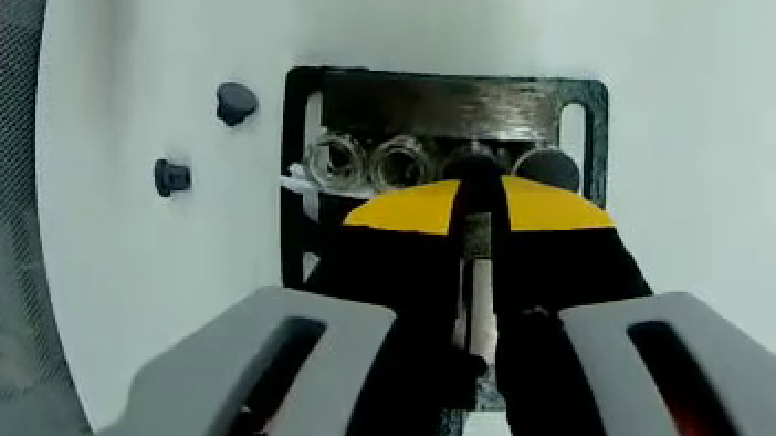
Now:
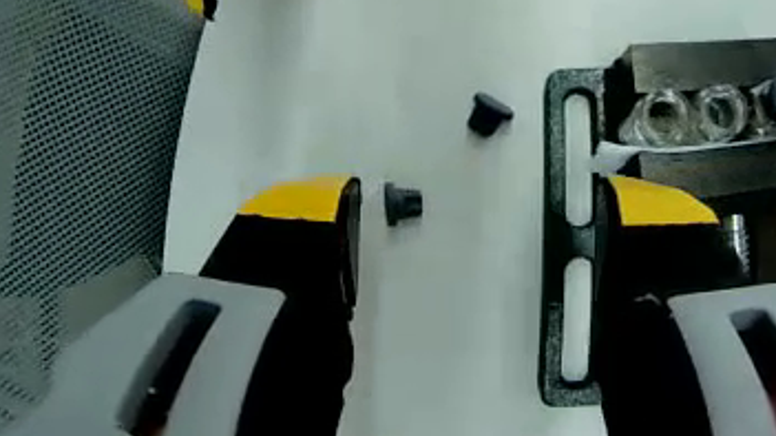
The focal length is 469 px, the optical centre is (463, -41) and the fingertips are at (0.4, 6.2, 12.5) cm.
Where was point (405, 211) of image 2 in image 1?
[172, 187]
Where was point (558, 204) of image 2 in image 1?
[296, 200]
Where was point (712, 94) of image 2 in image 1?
[396, 148]
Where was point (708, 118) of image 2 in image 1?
[384, 175]
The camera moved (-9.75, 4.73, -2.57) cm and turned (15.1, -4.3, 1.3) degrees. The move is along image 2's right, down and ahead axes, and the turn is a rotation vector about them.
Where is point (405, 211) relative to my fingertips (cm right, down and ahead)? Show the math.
Match in image 1: (172, 187)
Lens distortion: too large to triangulate
Depth by eye ≈ 16.8 cm
Right of the camera ≈ -2.3 cm
Down from the camera ≈ 10.1 cm
From the fingertips = (right, down, depth) − fingertips = (-2.3, 10.1, 16.8) − (0.4, 6.2, 12.5) = (-2.7, 3.9, 4.3) cm
Is that point where the fingertips would close? no
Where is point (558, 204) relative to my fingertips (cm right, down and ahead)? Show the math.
Match in image 1: (296, 200)
Lens distortion: too large to triangulate
Depth by eye ≈ 17.1 cm
Right of the camera ≈ 3.9 cm
Down from the camera ≈ 10.1 cm
From the fingertips = (right, down, depth) − fingertips = (3.9, 10.1, 17.1) − (0.4, 6.2, 12.5) = (3.5, 3.9, 4.6) cm
Is that point where the fingertips would close? no
